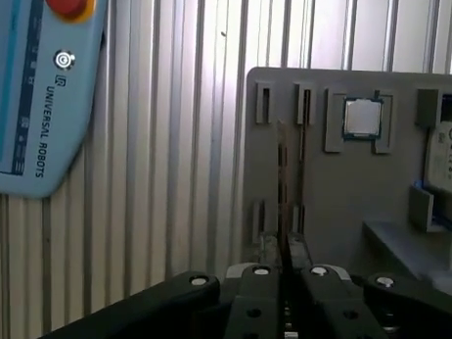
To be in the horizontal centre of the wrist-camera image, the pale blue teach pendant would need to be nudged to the right.
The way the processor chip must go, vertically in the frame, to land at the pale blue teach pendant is up.
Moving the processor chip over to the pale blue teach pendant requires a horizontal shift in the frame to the left.
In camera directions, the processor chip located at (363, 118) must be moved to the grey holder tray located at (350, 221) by 0.6 centimetres to the left, 9.8 centimetres down and 2.1 centimetres forward.
